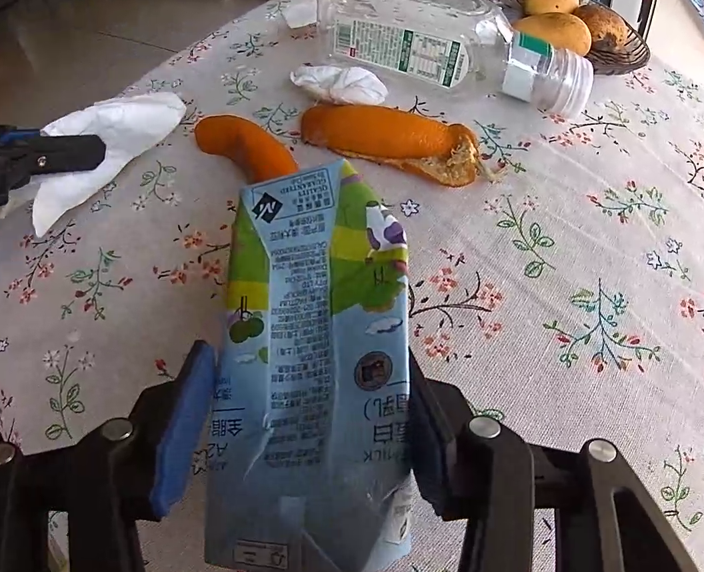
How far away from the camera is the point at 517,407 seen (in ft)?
0.434

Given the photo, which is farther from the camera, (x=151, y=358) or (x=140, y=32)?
(x=140, y=32)

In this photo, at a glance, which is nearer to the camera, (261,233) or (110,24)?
(261,233)

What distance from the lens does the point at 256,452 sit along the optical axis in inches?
3.81

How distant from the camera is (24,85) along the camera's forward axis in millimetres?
1257

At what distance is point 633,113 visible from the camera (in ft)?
0.674

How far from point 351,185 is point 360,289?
3.7 centimetres

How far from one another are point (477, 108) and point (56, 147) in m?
0.221

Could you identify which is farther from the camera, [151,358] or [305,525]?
[151,358]

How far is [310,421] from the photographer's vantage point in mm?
98

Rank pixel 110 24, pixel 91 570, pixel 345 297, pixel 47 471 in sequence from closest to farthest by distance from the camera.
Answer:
pixel 91 570 < pixel 47 471 < pixel 345 297 < pixel 110 24

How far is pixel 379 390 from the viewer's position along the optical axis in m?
0.098

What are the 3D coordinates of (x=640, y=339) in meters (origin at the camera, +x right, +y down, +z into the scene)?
(0.120, 0.025, 0.138)

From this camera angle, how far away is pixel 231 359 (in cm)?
11.0

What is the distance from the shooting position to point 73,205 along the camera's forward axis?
16.8cm

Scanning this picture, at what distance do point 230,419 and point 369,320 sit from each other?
0.045 meters

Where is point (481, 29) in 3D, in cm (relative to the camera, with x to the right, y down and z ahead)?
(7.0, -12.7, 17.2)

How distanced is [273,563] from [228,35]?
0.341m

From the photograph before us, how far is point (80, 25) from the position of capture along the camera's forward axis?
1.509m

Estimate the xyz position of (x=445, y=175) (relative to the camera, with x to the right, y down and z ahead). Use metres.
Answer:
(0.044, -0.050, 0.180)

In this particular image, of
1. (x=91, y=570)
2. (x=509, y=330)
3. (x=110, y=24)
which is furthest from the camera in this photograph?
(x=110, y=24)

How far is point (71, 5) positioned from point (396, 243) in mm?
3135
